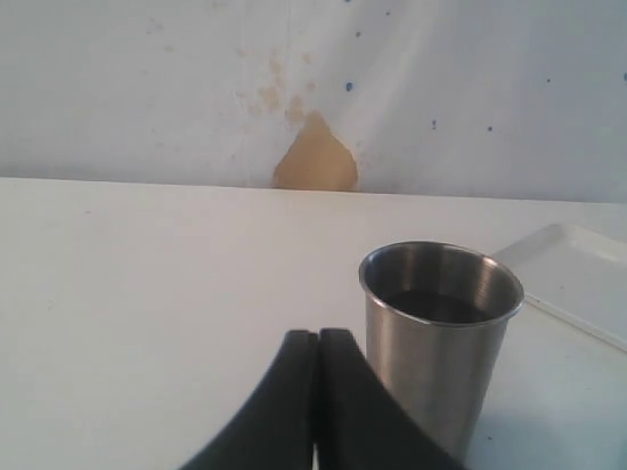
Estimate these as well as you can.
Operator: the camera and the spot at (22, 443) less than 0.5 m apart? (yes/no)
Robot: yes
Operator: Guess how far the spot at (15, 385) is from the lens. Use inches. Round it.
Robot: 15 in
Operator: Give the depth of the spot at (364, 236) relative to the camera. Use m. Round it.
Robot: 0.62 m
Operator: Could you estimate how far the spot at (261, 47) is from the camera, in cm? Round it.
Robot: 65 cm
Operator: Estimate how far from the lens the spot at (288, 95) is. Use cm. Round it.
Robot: 68 cm
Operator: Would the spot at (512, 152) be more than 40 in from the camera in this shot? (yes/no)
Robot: no
